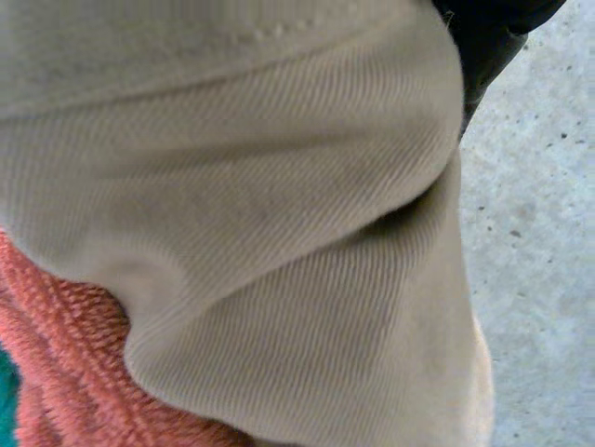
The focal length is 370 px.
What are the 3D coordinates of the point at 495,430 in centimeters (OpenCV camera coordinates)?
(26.5, 27.5, 47.5)

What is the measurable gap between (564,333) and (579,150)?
9.39 inches

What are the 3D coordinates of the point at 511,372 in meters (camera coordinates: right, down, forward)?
(0.286, 0.199, 0.476)

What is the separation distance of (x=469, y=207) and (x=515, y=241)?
74mm

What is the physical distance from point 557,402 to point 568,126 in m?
0.36

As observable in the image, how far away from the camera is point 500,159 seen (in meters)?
0.50

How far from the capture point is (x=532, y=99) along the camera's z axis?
493 millimetres

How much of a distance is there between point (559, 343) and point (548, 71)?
36.0cm

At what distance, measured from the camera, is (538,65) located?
494 mm

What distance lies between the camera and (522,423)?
18.47 inches

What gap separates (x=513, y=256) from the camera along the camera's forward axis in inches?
19.11

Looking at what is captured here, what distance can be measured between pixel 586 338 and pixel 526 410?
0.12 m

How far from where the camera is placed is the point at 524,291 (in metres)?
0.48

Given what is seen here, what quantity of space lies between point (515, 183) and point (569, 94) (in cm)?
13.6

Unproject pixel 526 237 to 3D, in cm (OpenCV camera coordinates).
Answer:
(30.9, 2.3, 48.3)

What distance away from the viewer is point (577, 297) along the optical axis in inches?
18.25

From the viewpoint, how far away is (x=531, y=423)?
0.47 m

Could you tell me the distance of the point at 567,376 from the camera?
46.0cm
